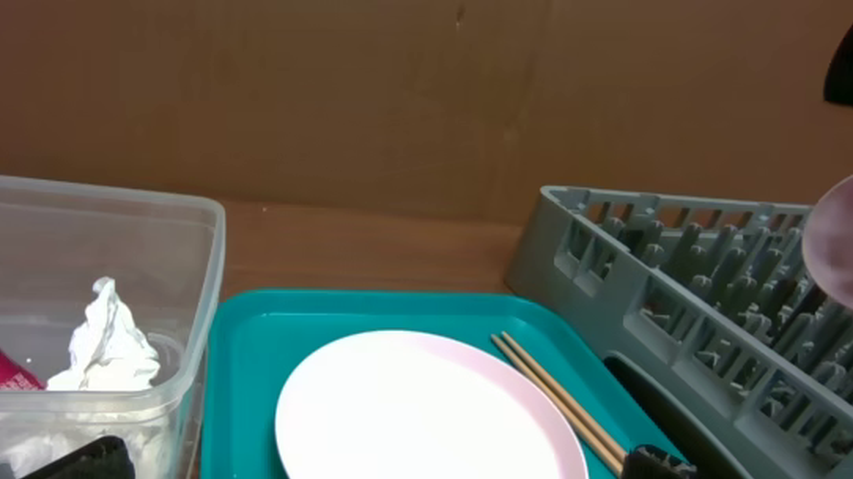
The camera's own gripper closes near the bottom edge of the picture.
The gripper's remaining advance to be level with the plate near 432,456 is 6.4 inches.
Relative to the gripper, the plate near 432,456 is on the right.
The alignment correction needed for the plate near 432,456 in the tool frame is 1.3 inches to the right and 6.2 inches down.
